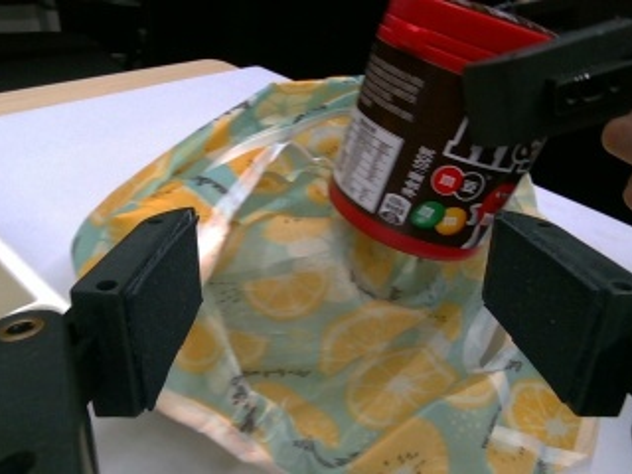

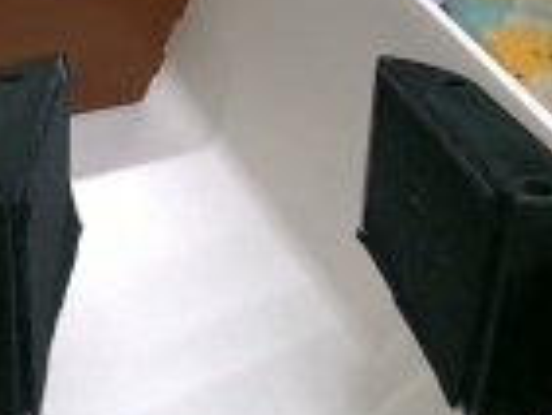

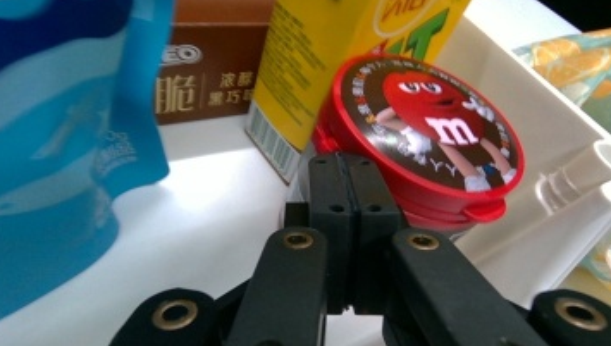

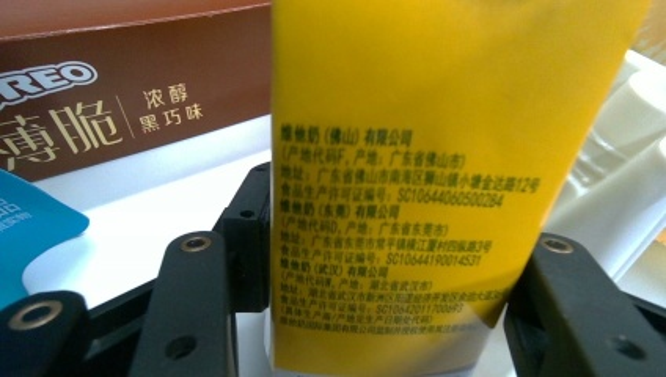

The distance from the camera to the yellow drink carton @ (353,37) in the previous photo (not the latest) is 12.1 cm.
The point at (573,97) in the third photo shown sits 17.1 cm from the camera.
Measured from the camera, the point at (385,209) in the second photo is 10.9 cm away.
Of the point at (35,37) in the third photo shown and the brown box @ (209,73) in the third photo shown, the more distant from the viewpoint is the brown box @ (209,73) in the third photo shown.
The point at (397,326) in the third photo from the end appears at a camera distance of 22.2 cm.
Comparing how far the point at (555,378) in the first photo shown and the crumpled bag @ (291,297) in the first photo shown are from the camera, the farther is the crumpled bag @ (291,297) in the first photo shown.
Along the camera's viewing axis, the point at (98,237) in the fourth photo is 11.8 cm out.
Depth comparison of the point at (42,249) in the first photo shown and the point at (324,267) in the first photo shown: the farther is the point at (42,249) in the first photo shown.
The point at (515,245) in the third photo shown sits 13.2 cm from the camera.
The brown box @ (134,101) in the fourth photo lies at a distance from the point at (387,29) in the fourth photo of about 12.0 cm.
